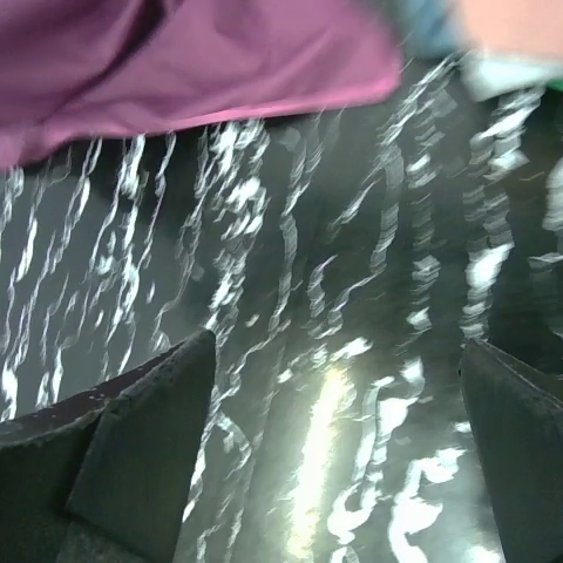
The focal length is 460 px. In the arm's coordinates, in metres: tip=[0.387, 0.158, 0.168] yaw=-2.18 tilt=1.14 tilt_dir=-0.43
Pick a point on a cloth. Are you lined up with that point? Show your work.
Cloth: at (147, 59)
Spot straight below the gripper: (425, 369)
Error right in the image ≈ -0.206 m
Error up in the image ≈ 0.256 m
Image right, in the arm's axes = (cos(yaw), sin(yaw)) = (cos(-2.18), sin(-2.18)) = (-0.572, -0.820)
Image up, in the arm's axes = (-sin(yaw), cos(yaw)) = (0.820, -0.572)
Move = error right · image right + error up · image up = -0.206 · (-0.572, -0.820) + 0.256 · (0.820, -0.572) = (0.328, 0.022) m
New position = tip + move = (0.387, 0.158) + (0.328, 0.022) = (0.715, 0.180) m
Distance to move = √(0.328² + 0.022²) = 0.329 m
Lined up (within 0.02 m)? 0.329 ≥ 0.02, so no
